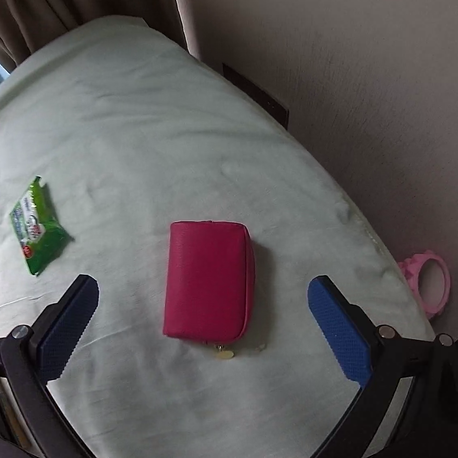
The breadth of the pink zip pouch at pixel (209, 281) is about 6 centimeters.
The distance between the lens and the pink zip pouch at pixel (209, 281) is 16 centimeters.
